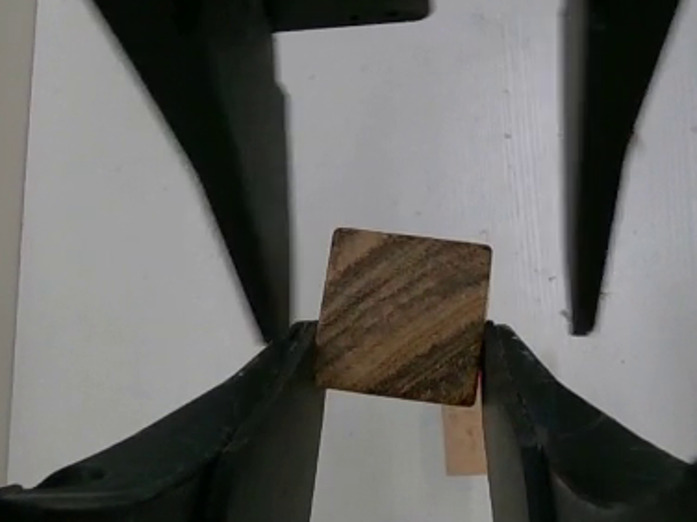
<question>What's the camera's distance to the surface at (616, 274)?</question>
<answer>17.7 in</answer>
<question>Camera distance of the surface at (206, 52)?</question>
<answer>4.9 in</answer>
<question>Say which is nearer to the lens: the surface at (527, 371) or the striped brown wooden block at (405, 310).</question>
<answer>the surface at (527, 371)</answer>
